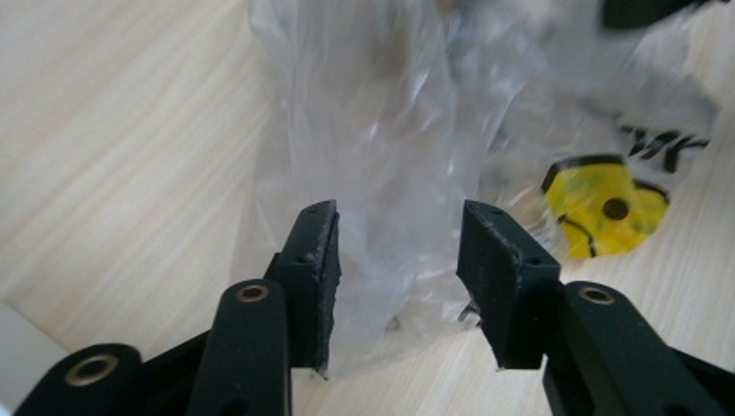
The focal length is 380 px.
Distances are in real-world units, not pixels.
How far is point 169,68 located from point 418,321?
0.712 feet

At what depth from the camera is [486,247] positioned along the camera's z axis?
3.47 inches

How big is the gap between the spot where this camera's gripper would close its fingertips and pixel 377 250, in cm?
8.6

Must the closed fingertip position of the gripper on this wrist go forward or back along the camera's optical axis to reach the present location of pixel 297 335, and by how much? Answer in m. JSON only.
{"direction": "back", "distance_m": 0.038}

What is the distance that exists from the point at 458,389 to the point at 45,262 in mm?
219

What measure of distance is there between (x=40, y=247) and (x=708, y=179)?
0.385m

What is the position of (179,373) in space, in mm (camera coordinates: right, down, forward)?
(-32, 28, 63)

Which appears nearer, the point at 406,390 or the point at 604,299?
the point at 604,299

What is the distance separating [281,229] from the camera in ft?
0.672

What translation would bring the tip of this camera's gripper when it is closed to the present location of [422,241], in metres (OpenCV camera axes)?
(0.019, 0.010, 0.088)

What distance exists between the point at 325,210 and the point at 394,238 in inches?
4.12

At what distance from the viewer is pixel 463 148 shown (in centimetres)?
21.6

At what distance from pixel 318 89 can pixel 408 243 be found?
10.7cm

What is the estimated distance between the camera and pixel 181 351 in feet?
0.211

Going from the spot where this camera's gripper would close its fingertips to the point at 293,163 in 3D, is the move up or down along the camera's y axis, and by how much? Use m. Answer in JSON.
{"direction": "up", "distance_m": 0.033}

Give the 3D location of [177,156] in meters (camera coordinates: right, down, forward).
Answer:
(-0.110, -0.030, 0.217)

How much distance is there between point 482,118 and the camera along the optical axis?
0.220m

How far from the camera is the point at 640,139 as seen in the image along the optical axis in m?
0.220

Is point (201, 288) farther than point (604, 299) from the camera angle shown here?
Yes

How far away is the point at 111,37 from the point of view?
24.6 centimetres

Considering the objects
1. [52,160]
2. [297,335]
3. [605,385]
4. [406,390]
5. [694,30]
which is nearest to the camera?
[605,385]

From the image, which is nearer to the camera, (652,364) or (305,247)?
(652,364)

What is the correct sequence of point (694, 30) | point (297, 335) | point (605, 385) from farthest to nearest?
point (694, 30) → point (297, 335) → point (605, 385)

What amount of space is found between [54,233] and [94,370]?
19.2cm

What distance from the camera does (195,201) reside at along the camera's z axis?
0.683 ft

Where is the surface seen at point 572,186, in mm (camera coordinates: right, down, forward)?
(108, -12, 197)

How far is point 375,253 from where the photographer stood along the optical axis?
197 mm
